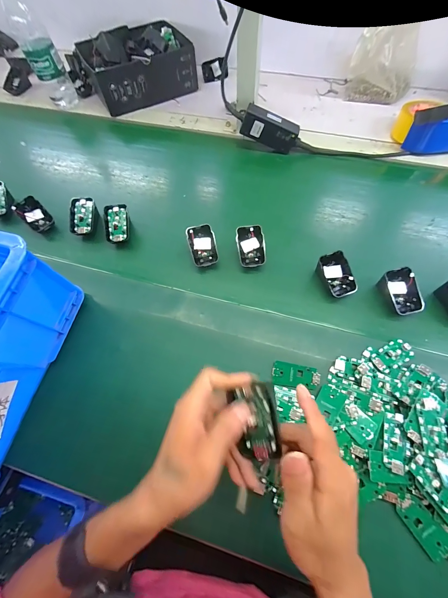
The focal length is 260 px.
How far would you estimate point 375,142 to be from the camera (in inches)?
22.78

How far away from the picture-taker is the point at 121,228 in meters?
0.479

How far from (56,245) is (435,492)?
26.81 inches

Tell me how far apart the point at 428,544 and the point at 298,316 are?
297 mm

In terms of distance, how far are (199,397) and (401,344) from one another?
0.314 meters

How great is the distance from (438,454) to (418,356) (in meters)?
0.124

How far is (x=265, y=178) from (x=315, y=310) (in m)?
0.326

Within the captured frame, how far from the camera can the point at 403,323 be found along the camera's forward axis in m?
0.410

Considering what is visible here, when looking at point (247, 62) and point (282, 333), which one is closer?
point (282, 333)

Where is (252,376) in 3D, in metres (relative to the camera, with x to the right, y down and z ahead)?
(0.029, 0.077, 0.259)

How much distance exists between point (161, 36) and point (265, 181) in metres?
0.499

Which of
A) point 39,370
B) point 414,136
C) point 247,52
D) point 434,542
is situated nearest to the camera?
point 434,542

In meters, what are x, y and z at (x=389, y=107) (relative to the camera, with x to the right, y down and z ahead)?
(0.396, -0.458, 0.631)

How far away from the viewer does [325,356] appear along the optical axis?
0.378 meters

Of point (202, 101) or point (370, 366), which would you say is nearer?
point (370, 366)

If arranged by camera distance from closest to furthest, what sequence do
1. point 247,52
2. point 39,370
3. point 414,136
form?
point 39,370
point 247,52
point 414,136

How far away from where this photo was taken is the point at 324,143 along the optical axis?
0.592 m

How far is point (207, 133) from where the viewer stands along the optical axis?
2.028ft

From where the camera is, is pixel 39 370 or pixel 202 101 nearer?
pixel 39 370

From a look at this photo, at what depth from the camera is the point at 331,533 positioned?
20.1 centimetres

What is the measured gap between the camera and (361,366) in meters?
0.363

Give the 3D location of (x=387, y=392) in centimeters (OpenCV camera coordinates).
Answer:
(21.7, 12.4, 34.9)

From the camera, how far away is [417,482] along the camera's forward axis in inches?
11.87
